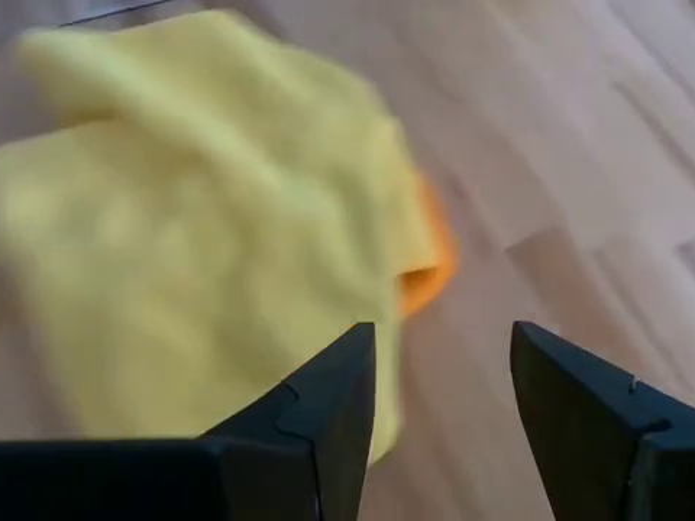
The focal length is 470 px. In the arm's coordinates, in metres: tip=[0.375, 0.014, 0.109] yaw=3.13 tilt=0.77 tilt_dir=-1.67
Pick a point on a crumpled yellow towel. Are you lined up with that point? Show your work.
Crumpled yellow towel: at (196, 217)
Where the gripper would land if it went straight down: (406, 403)
Offset right in the image ≈ -0.087 m
Offset up in the image ≈ 0.059 m
Image right, in the arm's axes = (cos(yaw), sin(yaw)) = (cos(3.13), sin(3.13)) = (-1.000, 0.012)
Image up, in the arm's axes = (-sin(yaw), cos(yaw)) = (-0.012, -1.000)
Move = offset right × image right + offset up × image up = -0.087 × (-1.000, 0.012) + 0.059 × (-0.012, -1.000) = (0.086, -0.060) m
Goal = tip + move = (0.375, 0.014) + (0.086, -0.060) = (0.461, -0.046) m
Distance to move = √(0.086² + (-0.060)²) = 0.105 m
Lined up (within 0.02 m)? 0.105 ≥ 0.02, so no
